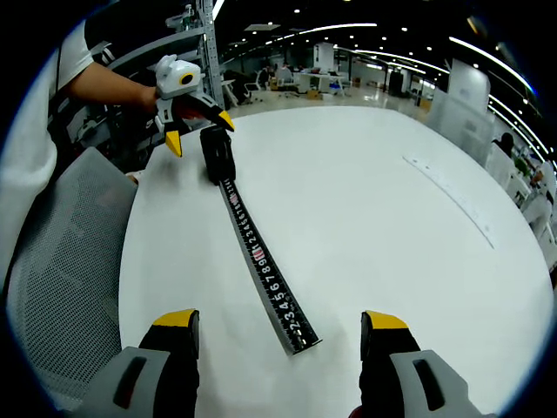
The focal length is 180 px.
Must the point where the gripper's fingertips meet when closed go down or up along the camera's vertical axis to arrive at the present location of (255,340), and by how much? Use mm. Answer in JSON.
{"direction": "down", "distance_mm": 39}

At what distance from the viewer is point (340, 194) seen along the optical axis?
0.25 metres

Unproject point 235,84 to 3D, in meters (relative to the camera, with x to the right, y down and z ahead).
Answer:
(-1.100, -3.327, 3.492)

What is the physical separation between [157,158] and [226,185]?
1.065 ft

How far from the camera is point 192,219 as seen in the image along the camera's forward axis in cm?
24.0

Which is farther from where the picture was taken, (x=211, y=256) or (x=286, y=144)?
(x=286, y=144)

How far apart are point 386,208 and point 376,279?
109 mm

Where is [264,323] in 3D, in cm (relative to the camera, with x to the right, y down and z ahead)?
(-1.5, 8.9, 14.4)

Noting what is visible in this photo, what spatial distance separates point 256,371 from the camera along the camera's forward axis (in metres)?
0.11

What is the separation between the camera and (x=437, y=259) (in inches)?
6.49

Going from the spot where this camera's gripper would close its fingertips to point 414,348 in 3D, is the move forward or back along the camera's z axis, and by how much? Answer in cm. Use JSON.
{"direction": "back", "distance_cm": 6.8}

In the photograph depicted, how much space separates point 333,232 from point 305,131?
32.6 cm

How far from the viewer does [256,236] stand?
0.675 ft

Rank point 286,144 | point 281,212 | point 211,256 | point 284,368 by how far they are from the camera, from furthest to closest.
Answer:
point 286,144
point 281,212
point 211,256
point 284,368

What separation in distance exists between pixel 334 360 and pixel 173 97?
0.44 m

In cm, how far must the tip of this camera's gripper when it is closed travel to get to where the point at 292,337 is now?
3.4

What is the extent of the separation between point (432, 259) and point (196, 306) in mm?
271

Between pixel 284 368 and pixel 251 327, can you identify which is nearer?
pixel 284 368

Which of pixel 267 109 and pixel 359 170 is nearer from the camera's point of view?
pixel 359 170

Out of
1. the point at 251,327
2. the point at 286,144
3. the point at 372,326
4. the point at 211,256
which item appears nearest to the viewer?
the point at 372,326

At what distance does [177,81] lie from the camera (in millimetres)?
212

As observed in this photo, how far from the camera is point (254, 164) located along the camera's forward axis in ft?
1.08

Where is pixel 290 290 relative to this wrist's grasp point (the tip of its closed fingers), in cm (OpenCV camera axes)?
(0.5, 0.1, 3.5)

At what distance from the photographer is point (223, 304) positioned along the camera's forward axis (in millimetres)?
156

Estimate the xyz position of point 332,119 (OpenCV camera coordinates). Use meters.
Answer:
(0.162, -0.316, 0.494)

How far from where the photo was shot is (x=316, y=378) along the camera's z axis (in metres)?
0.11

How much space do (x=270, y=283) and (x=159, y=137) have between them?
3.875 ft
